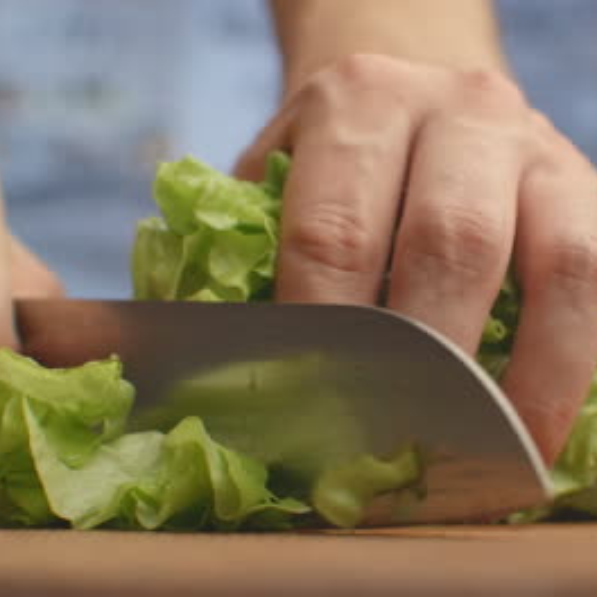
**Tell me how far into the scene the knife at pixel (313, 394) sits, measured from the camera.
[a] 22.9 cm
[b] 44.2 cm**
b

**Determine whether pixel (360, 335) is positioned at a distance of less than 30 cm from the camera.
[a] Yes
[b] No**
b

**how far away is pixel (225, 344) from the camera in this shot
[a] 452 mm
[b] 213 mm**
a

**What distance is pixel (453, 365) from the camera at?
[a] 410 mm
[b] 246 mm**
a

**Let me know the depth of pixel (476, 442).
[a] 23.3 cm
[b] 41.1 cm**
b

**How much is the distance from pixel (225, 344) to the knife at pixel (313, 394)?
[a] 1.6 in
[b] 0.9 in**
b

